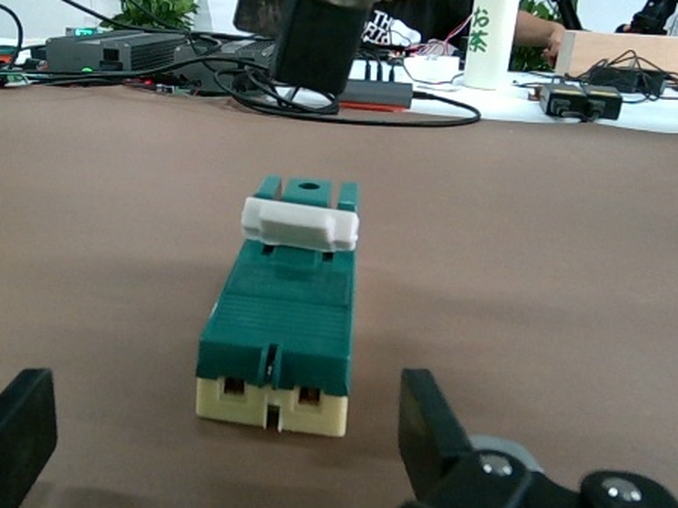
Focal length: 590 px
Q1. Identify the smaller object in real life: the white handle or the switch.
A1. the white handle

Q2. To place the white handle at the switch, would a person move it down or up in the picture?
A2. down

